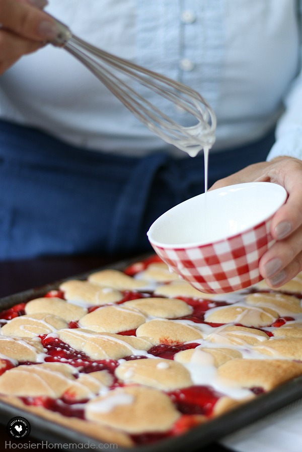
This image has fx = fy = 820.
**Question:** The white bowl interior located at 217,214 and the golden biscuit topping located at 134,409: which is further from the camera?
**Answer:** The white bowl interior

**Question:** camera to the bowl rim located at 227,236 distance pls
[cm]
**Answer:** About 61 centimeters

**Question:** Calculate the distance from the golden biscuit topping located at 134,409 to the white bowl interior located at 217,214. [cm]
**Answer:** About 22 centimeters

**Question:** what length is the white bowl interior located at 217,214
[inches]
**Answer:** About 5 inches

